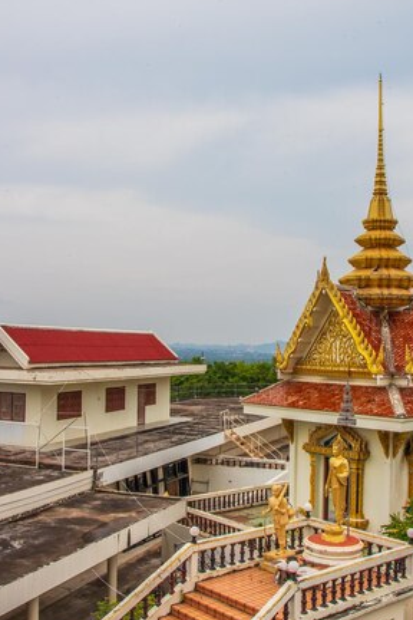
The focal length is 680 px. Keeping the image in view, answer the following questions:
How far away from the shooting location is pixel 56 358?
22.7 m

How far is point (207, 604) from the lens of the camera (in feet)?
36.7

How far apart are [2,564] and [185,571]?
10.7 feet

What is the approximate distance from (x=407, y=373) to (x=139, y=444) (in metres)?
10.9

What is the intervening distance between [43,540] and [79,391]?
9.77 m

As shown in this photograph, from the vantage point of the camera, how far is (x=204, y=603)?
11.3 metres

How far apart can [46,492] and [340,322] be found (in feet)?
26.9

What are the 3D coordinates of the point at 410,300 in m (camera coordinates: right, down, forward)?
(5.12, -0.23, 16.72)

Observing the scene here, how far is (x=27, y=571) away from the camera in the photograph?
11.7 meters

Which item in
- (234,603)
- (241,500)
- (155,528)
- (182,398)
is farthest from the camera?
(182,398)

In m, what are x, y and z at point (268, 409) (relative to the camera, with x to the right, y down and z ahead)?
(1.51, 2.42, 16.25)

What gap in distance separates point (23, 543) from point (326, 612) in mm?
6274

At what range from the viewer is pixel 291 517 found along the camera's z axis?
12944mm

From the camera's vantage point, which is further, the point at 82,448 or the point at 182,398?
the point at 182,398

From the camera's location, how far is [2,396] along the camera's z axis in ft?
74.1

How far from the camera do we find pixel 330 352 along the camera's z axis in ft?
53.3

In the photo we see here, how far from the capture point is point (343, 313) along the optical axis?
51.6 feet

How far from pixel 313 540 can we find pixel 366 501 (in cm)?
335

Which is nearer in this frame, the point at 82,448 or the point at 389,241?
the point at 389,241

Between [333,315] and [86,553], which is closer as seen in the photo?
[86,553]

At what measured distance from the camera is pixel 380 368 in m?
14.9

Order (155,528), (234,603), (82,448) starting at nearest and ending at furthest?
(234,603)
(155,528)
(82,448)

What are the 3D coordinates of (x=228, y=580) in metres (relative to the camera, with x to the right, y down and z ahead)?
(0.40, 4.85, 11.97)
